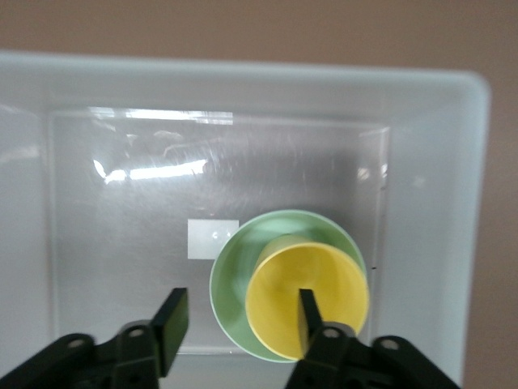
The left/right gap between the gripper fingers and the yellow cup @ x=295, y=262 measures 3.8cm right.
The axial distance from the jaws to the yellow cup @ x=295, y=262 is 9.0cm.
